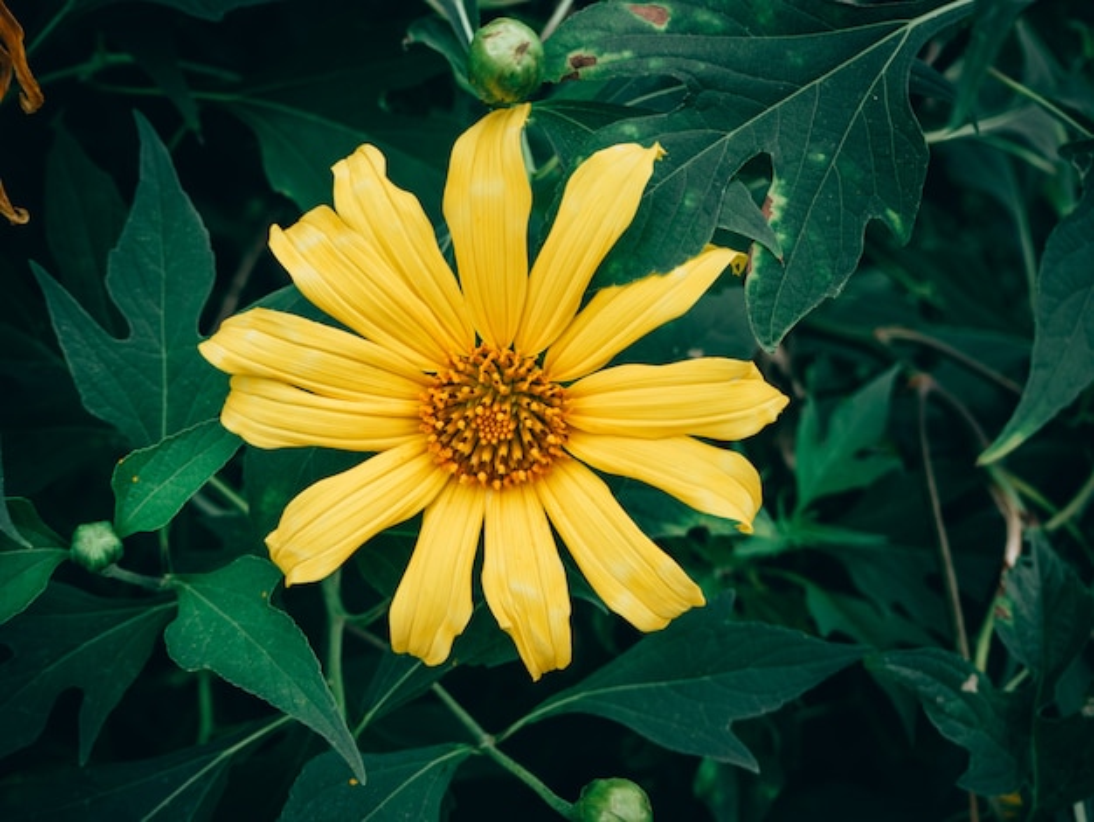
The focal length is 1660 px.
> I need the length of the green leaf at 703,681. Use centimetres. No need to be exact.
It measures roughly 7 centimetres.
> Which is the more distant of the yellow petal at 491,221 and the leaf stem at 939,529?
My answer is the leaf stem.
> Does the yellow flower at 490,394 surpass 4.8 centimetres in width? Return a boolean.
True
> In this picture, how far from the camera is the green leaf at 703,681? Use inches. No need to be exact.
About 13 inches.
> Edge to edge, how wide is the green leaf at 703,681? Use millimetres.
30 millimetres wide.
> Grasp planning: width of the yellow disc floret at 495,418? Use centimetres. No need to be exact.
3 centimetres, roughly.
